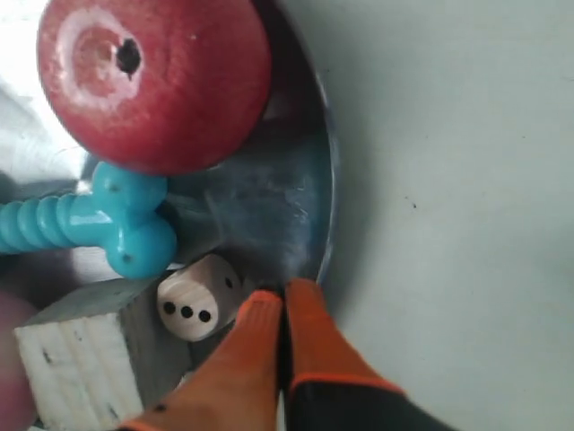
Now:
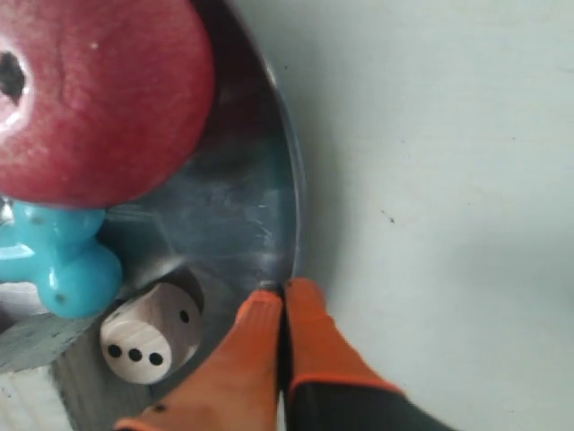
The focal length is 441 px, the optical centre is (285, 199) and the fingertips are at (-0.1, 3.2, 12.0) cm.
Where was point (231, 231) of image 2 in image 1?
[273, 211]
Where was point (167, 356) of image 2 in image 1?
[214, 314]
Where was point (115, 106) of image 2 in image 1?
[203, 86]
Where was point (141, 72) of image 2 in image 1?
[223, 60]
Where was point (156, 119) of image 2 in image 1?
[230, 100]
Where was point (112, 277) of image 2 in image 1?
[169, 247]
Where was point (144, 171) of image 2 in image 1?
[217, 142]
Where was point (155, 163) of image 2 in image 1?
[225, 136]
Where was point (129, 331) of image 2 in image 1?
[183, 290]
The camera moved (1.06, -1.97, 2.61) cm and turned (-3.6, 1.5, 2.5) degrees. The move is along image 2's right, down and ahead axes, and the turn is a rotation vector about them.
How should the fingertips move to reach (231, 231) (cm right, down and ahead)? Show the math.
In image 1: (273, 211)
Lens distortion: small
Corrected for the turn = (273, 211) rotated by (3.6, -1.5, -2.5) degrees = (261, 184)
Shift in y = 184 - 231 = -47 px
Pixels from centre = 184 - 199 = -15 px
Depth = (focal length × move down - pixels from centre × move ahead) / shift = (441 × (-1.97) - (-15) × 2.61) / (-47) = (-868.77 - (-39.15)) / (-47) = -829.62 / (-47) = 17.7 cm
Right of the camera = (x - centre x) × depth / focal length = (231 - 285) × 17.7 / 441 = -2.2 cm
Down from the camera = (y - centre y) × depth / focal length = (231 - 199) × 17.7 / 441 = 1.3 cm
From the fingertips = (right, down, depth) - fingertips = (-2.2, 1.3, 17.7) - (-0.1, 3.2, 12.0) = (-2.1, -1.9, 5.7) cm
Would closing now pinch that exact spot? no
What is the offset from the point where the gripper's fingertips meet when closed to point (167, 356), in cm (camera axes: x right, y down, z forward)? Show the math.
In image 1: (214, 314)
Lens distortion: small
Corrected for the turn = (214, 314) rotated by (3.6, -1.5, -2.5) degrees = (208, 288)
Shift in y = 288 - 356 = -68 px
Pixels from centre = 288 - 199 = 89 px
Depth = (focal length × move down - pixels from centre × move ahead) / shift = (441 × (-1.97) - 89 × 2.61) / (-68) = (-868.77 - 232.29) / (-68) = -1101.06 / (-68) = 16.2 cm
Right of the camera = (x - centre x) × depth / focal length = (167 - 285) × 16.2 / 441 = -4.3 cm
Down from the camera = (y - centre y) × depth / focal length = (356 - 199) × 16.2 / 441 = 5.8 cm
From the fingertips = (right, down, depth) - fingertips = (-4.3, 5.8, 16.2) - (-0.1, 3.2, 12.0) = (-4.2, 2.6, 4.2) cm
Would closing now pinch that exact spot? no
